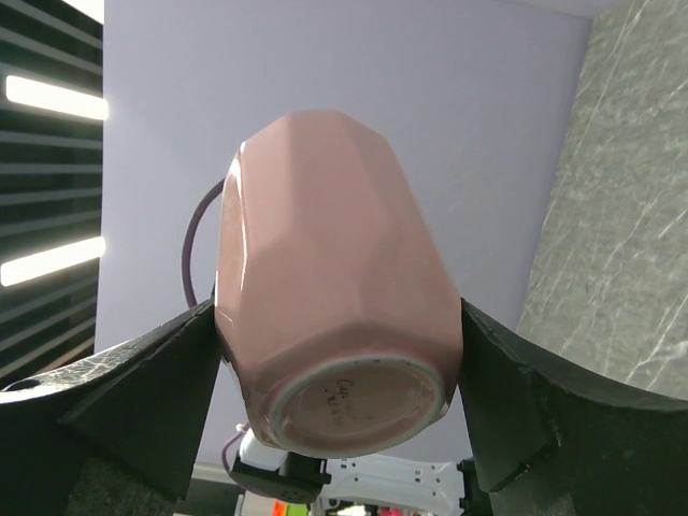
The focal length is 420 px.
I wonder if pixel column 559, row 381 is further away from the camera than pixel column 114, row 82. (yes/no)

No.

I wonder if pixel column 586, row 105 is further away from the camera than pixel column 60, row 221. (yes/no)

No.

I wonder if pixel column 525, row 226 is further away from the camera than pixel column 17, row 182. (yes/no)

No.

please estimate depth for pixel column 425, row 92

778 mm.

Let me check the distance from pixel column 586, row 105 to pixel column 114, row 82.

843 mm.

